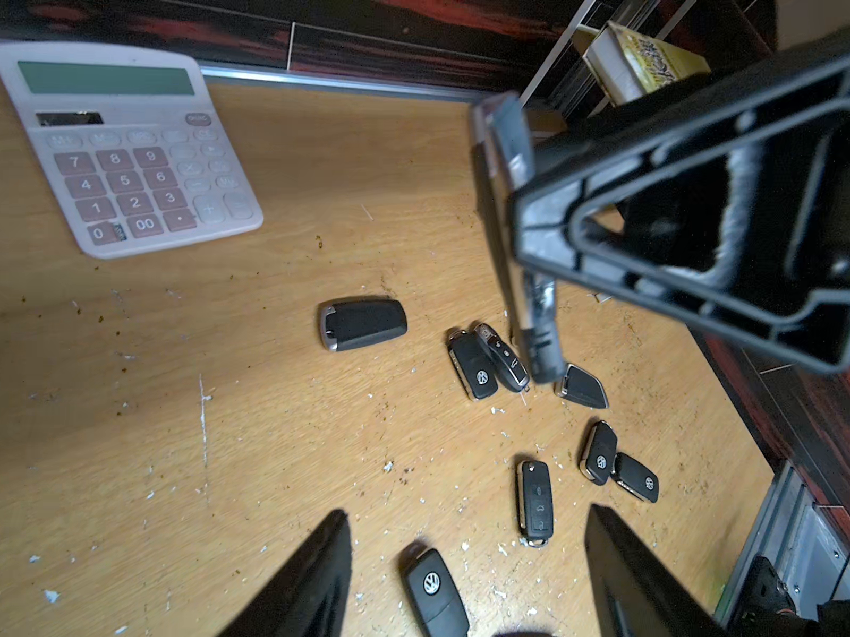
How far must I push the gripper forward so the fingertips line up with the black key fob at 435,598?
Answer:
Around 8.8 cm.
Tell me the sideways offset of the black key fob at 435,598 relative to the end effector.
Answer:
2.1 cm to the left.
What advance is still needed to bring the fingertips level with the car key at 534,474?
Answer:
Around 18.4 cm.
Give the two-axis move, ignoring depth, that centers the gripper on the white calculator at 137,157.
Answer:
24.9 cm to the left, 7.0 cm up.
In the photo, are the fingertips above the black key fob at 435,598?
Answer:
Yes.
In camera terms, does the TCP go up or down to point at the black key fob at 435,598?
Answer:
Down.
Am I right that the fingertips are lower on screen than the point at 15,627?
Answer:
No.
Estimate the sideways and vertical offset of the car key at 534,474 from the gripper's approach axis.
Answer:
6.8 cm to the right, 19.1 cm down.
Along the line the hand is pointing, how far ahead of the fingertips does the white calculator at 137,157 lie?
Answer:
Around 23.5 cm.
